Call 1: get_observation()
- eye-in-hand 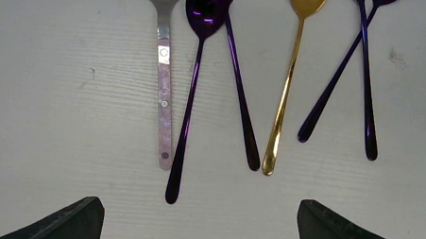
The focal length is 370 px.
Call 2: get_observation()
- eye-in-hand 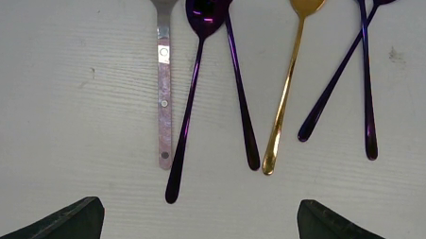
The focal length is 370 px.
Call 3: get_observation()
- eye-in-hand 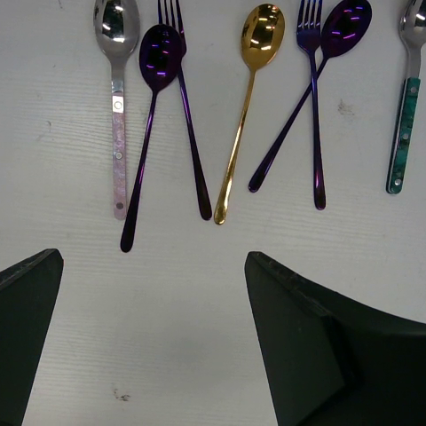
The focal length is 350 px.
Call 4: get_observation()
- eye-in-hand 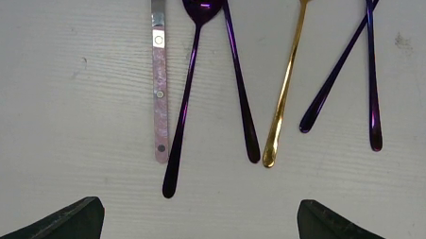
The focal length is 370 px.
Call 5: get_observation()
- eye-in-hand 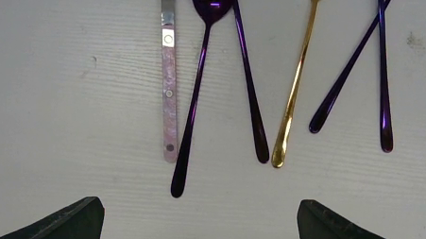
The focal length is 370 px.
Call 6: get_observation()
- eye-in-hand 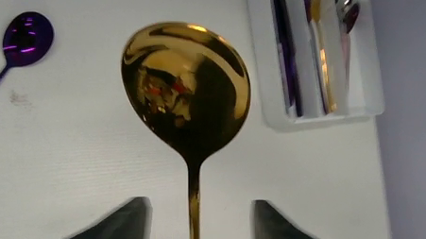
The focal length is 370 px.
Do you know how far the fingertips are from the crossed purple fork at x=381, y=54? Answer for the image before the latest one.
26.5 cm
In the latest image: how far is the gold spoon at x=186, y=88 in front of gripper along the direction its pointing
4.6 cm
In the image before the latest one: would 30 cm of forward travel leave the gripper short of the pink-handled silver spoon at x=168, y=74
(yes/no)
No
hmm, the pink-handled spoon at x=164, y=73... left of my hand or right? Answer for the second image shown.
Left
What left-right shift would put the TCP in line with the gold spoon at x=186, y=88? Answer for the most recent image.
0.7 cm left
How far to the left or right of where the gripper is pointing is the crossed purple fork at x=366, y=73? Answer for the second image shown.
15.0 cm right
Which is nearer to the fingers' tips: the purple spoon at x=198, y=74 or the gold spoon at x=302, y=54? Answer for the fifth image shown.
The purple spoon
